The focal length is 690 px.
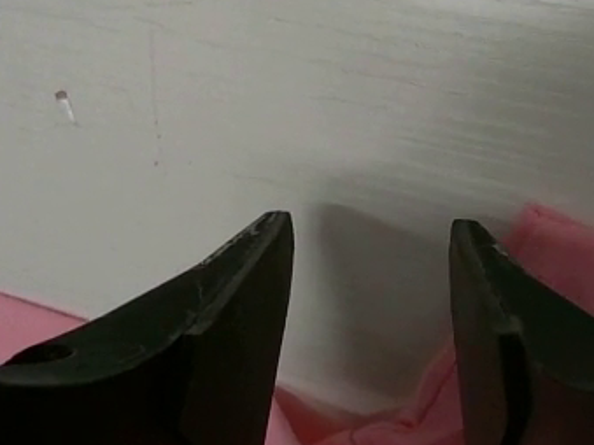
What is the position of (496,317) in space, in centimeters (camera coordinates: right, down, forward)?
(2.6, 1.3, 8.9)

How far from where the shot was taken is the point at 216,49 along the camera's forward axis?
16.8cm

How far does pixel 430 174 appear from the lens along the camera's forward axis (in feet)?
0.504

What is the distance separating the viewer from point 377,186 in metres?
0.160

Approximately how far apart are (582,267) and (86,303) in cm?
13.6

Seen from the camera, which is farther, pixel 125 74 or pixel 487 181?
pixel 125 74

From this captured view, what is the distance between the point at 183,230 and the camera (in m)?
0.186

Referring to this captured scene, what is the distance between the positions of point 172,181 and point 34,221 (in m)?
0.049

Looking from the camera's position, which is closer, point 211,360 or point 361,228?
point 211,360

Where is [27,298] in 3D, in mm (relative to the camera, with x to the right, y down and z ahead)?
(-78, 22, 216)

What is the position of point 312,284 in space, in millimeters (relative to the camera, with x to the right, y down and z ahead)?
(4, 15, 174)

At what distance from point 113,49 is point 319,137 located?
60mm

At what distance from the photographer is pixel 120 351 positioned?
81mm

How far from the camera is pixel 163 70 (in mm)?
175

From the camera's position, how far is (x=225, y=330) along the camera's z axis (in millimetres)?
94

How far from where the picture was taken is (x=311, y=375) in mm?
181

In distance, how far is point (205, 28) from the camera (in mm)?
167

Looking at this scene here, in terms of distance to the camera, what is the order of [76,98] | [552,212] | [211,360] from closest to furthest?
[211,360] < [552,212] < [76,98]

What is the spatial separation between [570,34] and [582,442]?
0.105m

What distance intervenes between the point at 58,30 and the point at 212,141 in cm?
5.2

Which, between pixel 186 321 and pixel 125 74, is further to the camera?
pixel 125 74

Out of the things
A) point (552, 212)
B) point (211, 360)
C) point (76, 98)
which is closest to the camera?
point (211, 360)
